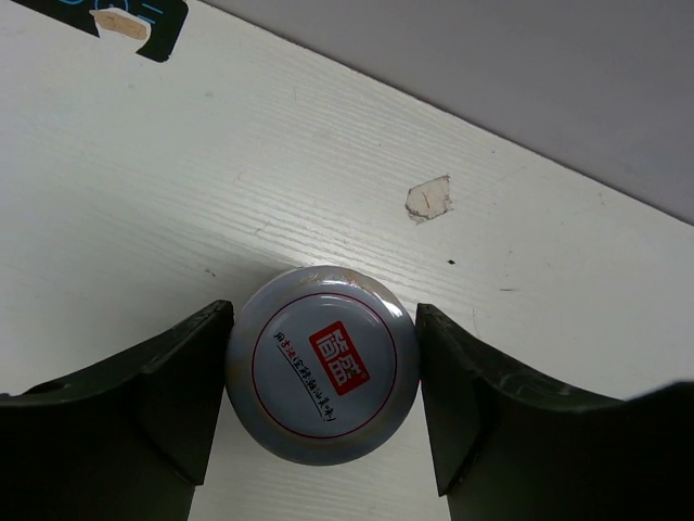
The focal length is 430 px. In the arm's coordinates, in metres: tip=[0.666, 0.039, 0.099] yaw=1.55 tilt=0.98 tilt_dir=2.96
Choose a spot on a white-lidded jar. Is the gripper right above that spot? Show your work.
White-lidded jar: pixel (323, 352)
Where the gripper would land: (323, 312)
Offset right in the picture ~ -0.005 m
Offset up in the picture ~ -0.011 m
Picture right, in the arm's axes = (cos(yaw), sin(yaw)) = (cos(1.55), sin(1.55)) = (0.021, 1.000)
Picture up, in the arm's axes = (-sin(yaw), cos(yaw)) = (-1.000, 0.021)
Move = offset right * picture right + offset up * picture up = -0.005 * (0.021, 1.000) + (-0.011) * (-1.000, 0.021) = (0.011, -0.005) m
Target = tip + move = (0.666, 0.039) + (0.011, -0.005) = (0.677, 0.034) m
Distance to move = sqrt(0.011**2 + (-0.005)**2) = 0.012 m
Lined up (within 0.02 m)? 0.012 < 0.02, so yes
